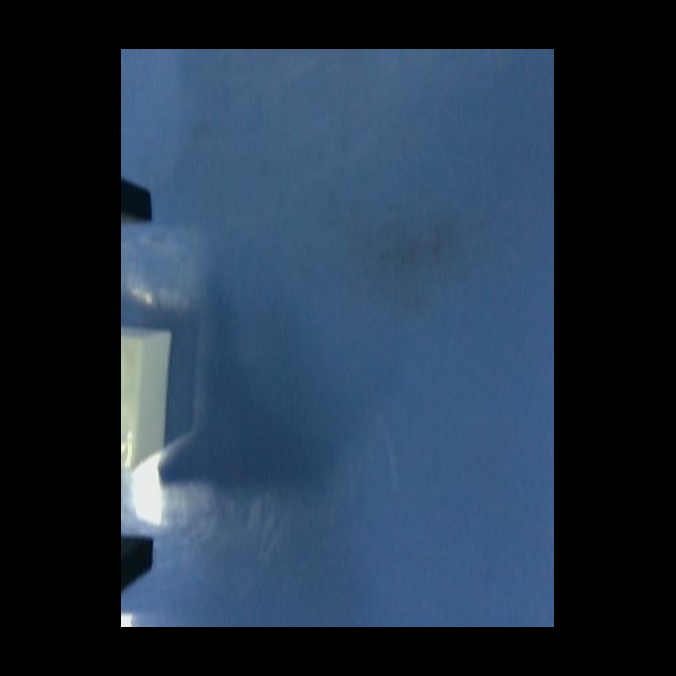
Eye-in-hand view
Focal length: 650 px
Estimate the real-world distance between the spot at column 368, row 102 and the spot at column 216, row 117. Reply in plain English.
I get 3.9 cm.
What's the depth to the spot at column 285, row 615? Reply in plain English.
Depth: 17.5 cm.
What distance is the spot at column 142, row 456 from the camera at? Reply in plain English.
About 16.0 cm from the camera.
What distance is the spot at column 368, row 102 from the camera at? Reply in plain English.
It's roughly 16.0 cm from the lens.
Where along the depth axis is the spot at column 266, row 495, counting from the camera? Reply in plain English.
The spot at column 266, row 495 sits about 17.2 cm away.
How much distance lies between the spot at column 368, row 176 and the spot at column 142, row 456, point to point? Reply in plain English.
approx 8.9 cm
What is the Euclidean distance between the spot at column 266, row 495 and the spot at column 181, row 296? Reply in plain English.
Estimated: 5.7 cm.
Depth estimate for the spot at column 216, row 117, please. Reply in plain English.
About 16.4 cm.
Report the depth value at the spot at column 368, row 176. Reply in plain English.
About 16.2 cm.
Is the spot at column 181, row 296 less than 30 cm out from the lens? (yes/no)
yes
